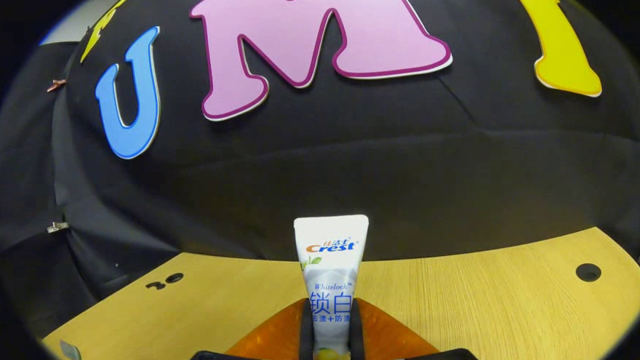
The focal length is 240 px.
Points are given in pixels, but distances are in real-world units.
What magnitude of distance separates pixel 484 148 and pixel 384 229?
205 millimetres

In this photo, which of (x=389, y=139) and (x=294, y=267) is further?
(x=294, y=267)

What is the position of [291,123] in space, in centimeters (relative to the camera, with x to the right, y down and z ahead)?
(-3.9, -8.8, 30.7)

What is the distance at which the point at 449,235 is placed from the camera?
320mm

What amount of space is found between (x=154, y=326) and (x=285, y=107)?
18.87 inches

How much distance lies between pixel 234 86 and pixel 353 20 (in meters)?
0.194

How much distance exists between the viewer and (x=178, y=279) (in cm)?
44.5

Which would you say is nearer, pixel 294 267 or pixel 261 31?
pixel 261 31

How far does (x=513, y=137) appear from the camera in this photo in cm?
22.9

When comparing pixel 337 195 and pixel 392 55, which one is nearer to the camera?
pixel 392 55

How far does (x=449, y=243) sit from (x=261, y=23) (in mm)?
478

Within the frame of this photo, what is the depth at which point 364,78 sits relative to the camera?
0.257 m

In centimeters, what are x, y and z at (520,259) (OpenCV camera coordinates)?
(31.5, 13.4, 24.4)

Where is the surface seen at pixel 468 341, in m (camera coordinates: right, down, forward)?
(0.157, 0.191, 0.151)

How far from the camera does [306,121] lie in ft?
0.987

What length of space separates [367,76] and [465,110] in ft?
0.431

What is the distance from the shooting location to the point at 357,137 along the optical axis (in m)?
0.293

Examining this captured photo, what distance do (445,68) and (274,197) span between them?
0.331 meters

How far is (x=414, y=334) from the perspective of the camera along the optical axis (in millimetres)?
81

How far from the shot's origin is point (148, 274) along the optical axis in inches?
19.17

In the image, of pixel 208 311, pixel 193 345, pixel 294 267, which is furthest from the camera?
pixel 294 267

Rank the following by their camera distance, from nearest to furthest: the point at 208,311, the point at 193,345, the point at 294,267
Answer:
the point at 193,345 < the point at 208,311 < the point at 294,267

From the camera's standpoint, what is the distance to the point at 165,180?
1.414 feet
